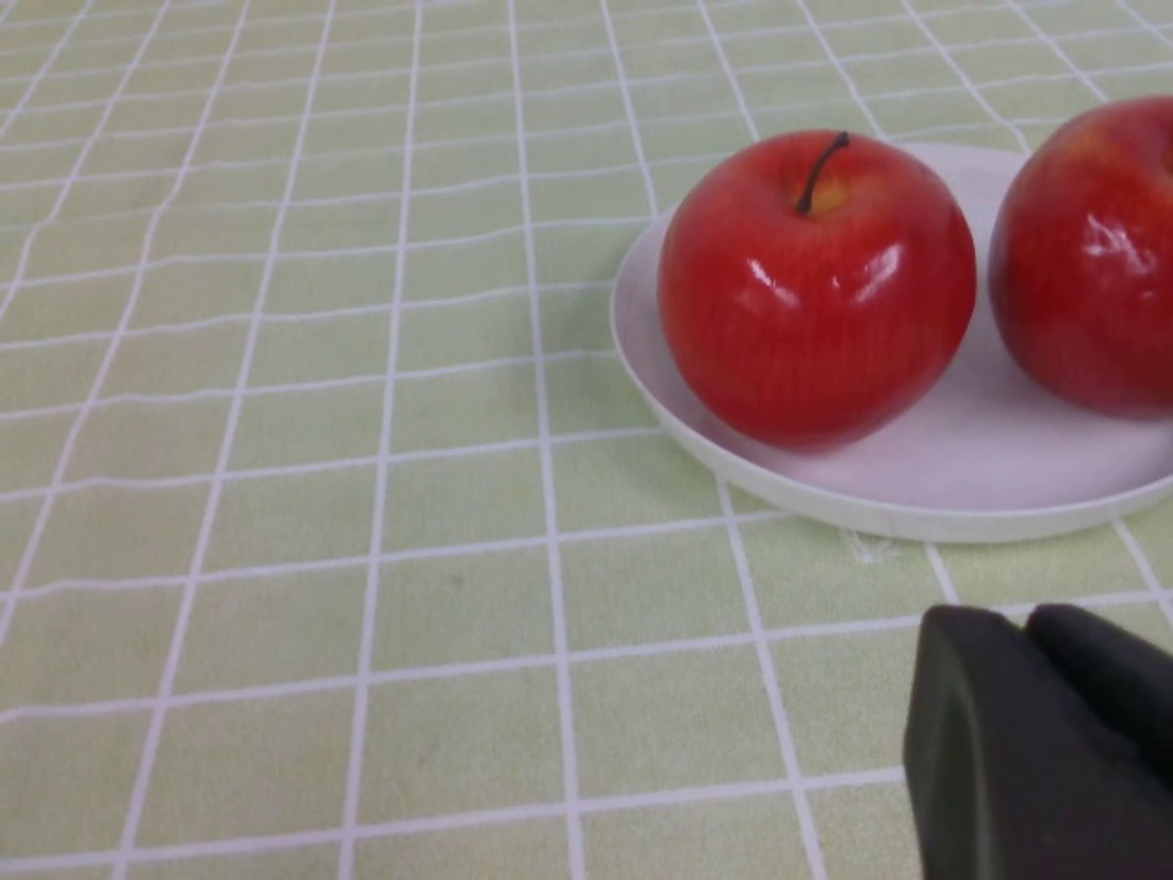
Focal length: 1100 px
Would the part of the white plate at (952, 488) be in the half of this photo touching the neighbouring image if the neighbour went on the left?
No.
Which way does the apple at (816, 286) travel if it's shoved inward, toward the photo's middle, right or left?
Left.
